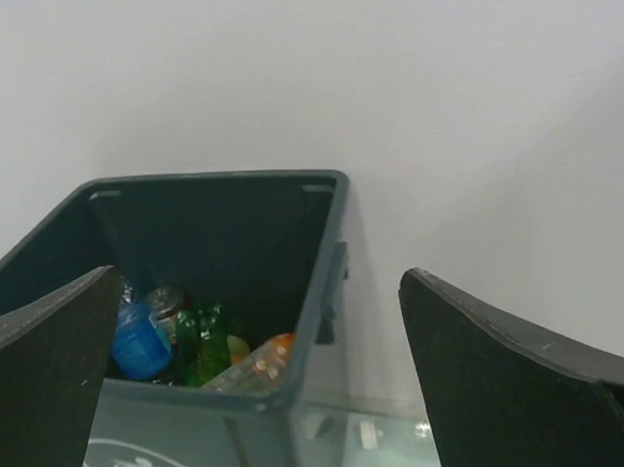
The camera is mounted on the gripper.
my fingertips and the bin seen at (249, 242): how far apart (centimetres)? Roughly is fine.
Approx. 39 centimeters.
